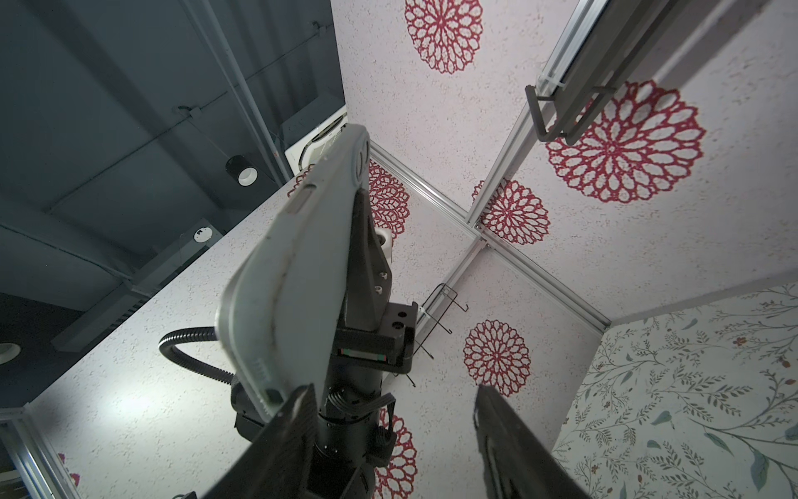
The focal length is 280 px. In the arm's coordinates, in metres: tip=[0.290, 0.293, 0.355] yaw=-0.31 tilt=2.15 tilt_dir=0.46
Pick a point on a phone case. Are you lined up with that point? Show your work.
Phone case: at (294, 267)
Spot straight below the gripper: (393, 402)
Offset right in the picture ≈ 0.005 m (measured in the arm's xy plane; from this camera angle, the point appears left of the landing spot)
Offset up in the picture ≈ -0.029 m (measured in the arm's xy plane; from this camera angle, the point appears above the landing spot)
Picture right, in the arm's axes = (cos(yaw), sin(yaw)) = (cos(-0.31), sin(-0.31)) = (0.952, -0.305)
Picture up, in the arm's axes = (-sin(yaw), cos(yaw)) = (0.305, 0.952)
Move = offset right * picture right + offset up * picture up = 0.005 * (0.952, -0.305) + (-0.029) * (0.305, 0.952) = (-0.004, -0.029) m
Goal = tip + move = (0.290, 0.293) + (-0.004, -0.029) = (0.286, 0.264) m
Length of the move = sqrt((-0.004)^2 + (-0.029)^2) = 0.029 m
Lined up (within 0.02 m)? 0.029 >= 0.02, so no
